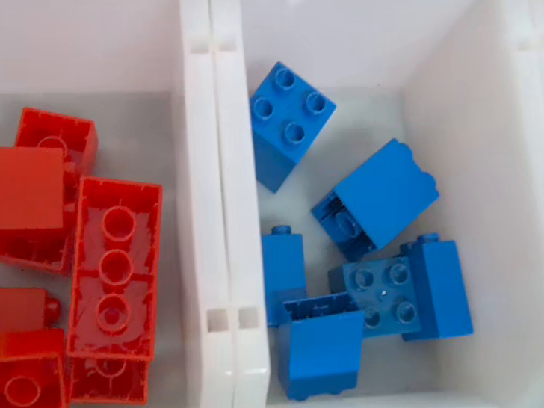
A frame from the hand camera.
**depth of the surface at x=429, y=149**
About 0.26m

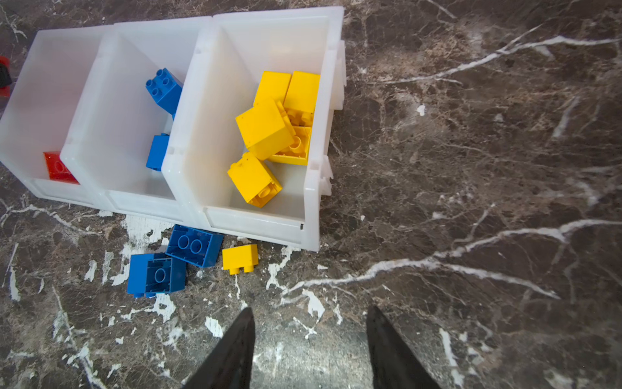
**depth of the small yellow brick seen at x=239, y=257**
About 0.22m

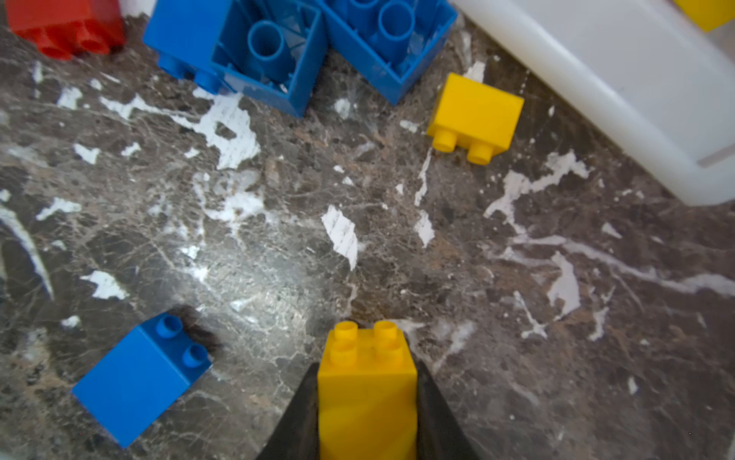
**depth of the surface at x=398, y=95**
About 0.10m

